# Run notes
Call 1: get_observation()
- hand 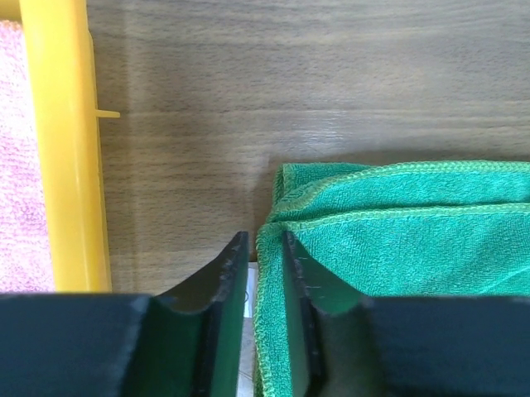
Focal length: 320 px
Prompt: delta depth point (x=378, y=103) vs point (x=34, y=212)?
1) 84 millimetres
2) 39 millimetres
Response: 2

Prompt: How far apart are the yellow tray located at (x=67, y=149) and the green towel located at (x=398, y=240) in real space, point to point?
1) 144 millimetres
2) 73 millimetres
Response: 1

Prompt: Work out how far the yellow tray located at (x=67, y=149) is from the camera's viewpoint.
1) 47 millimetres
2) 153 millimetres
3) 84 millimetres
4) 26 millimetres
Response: 3

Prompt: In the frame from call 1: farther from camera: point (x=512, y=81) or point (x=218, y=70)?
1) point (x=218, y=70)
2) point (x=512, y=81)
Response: 2

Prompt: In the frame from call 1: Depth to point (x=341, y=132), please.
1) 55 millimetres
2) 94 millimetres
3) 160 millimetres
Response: 3

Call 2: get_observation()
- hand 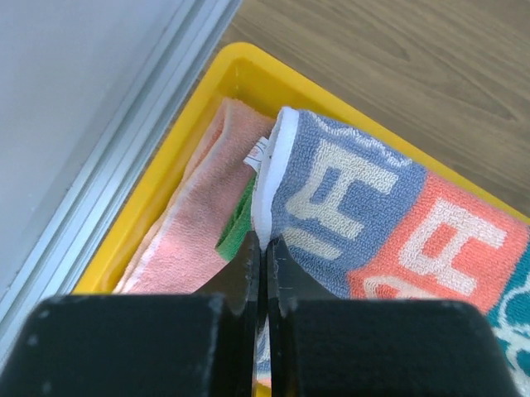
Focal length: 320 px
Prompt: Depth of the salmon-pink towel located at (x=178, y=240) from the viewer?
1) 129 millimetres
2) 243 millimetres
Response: 2

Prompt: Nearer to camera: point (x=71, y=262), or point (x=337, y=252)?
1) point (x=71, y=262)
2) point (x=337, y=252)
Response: 2

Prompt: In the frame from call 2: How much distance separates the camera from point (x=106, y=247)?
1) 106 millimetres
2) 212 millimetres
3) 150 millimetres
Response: 2

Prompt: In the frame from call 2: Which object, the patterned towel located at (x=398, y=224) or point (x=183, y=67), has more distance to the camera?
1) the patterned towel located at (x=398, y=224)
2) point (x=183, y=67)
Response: 2

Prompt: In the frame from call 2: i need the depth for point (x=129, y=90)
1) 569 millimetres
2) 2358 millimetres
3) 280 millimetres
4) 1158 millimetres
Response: 3

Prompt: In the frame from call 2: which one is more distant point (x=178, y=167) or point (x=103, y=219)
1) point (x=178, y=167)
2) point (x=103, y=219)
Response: 2

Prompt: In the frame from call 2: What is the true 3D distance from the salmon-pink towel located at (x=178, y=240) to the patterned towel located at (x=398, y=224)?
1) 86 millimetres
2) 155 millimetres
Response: 2

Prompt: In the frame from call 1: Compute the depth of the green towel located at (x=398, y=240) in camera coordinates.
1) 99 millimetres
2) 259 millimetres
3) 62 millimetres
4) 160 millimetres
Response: 4

